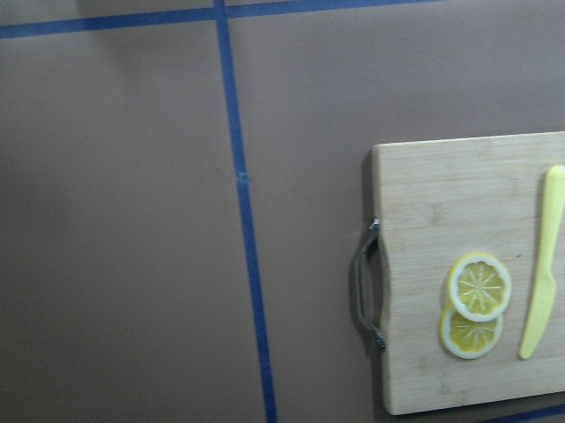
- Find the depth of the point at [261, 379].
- I'd estimate 36.8 centimeters.
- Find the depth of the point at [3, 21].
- I'd estimate 32.4 centimeters.
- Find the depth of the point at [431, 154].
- I'd estimate 35.5 centimeters.
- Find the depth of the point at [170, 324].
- I'd estimate 35.5 centimeters.
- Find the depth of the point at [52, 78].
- I'd estimate 33.1 centimeters.
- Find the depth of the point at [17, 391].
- I'd estimate 34.5 centimeters.
